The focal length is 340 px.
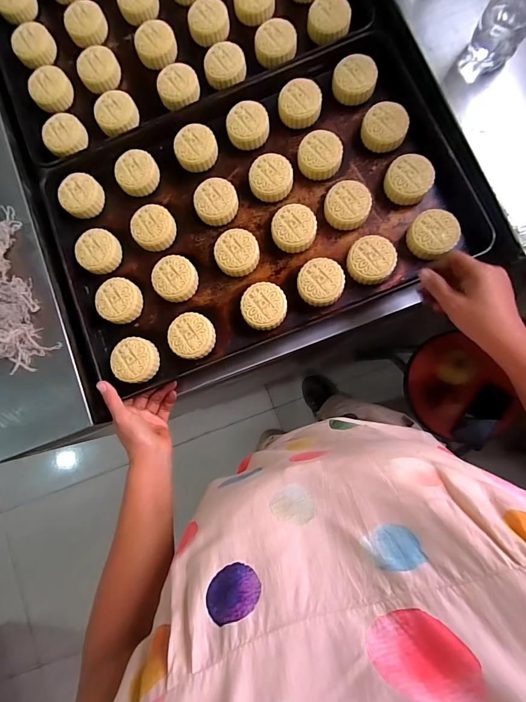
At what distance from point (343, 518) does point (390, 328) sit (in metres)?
1.067

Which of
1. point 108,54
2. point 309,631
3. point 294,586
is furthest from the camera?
point 108,54

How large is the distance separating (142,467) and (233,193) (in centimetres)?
41.1

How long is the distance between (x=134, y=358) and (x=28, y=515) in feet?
4.699

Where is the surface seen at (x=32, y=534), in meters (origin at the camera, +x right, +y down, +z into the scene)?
(-0.974, 0.776, 1.440)

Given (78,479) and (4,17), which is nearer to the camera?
(4,17)

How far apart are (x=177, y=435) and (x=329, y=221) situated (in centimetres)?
105.0

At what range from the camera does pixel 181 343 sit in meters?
0.490

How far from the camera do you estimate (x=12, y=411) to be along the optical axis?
511 millimetres

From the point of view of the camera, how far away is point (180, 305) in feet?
1.745

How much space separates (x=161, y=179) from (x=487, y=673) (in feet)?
2.138

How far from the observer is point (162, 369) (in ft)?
1.710

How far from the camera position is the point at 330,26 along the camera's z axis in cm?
54.1

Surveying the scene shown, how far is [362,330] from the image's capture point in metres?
1.264

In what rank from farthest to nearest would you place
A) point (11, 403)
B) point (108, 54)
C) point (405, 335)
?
point (405, 335)
point (108, 54)
point (11, 403)

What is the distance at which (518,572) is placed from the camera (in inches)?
6.86

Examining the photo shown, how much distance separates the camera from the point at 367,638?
0.588 feet

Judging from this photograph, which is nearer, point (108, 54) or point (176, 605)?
point (176, 605)

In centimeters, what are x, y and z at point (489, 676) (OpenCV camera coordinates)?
(9.8, 14.1, 14.8)

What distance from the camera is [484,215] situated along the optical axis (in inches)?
18.71

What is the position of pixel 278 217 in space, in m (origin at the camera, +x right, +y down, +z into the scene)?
(0.024, -0.198, 0.505)

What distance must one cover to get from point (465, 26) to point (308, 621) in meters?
0.770

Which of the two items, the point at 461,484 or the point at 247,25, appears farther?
the point at 247,25
